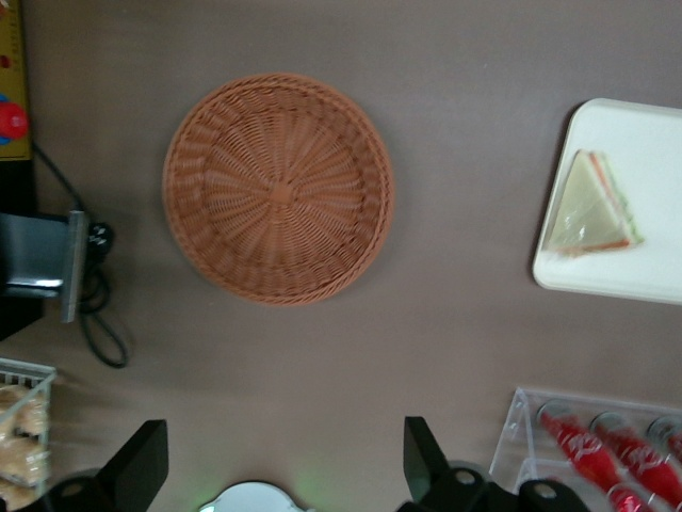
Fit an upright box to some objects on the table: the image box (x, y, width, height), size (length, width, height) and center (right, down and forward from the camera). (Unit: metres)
round wicker basket: [163, 74, 230, 231], [0.282, 0.281, 0.057], [-0.079, -0.082, 0.552] m

